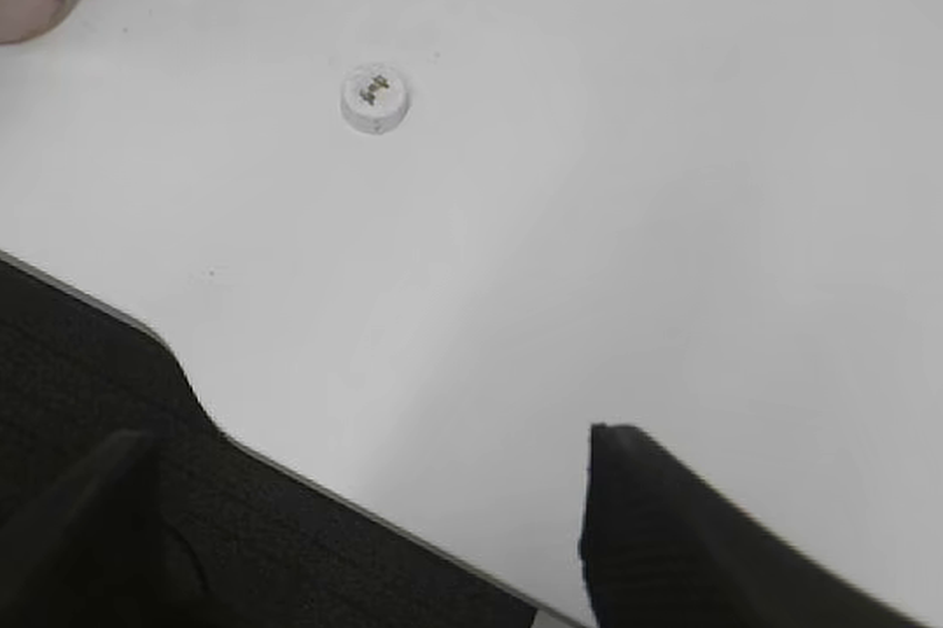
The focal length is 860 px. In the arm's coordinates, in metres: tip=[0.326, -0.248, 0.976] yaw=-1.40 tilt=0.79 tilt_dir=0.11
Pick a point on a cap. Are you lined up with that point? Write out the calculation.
Cap: pixel (375, 97)
Spot straight below the gripper: (315, 626)
Gap right in the picture ≈ 0.016 m
Gap up in the picture ≈ 0.205 m
Picture right, in the arm's axes = (cos(yaw), sin(yaw)) = (cos(-1.40), sin(-1.40)) = (0.170, -0.985)
Picture up, in the arm's axes = (-sin(yaw), cos(yaw)) = (0.985, 0.170)
Move = gap right × picture right + gap up × picture up = 0.016 × (0.170, -0.985) + 0.205 × (0.985, 0.170) = (0.205, 0.019) m
Goal = tip + move = (0.326, -0.248) + (0.205, 0.019) = (0.531, -0.229) m
Distance to move = √(0.205² + 0.019²) = 0.206 m
Lined up (within 0.02 m)? 0.206 ≥ 0.02, so no
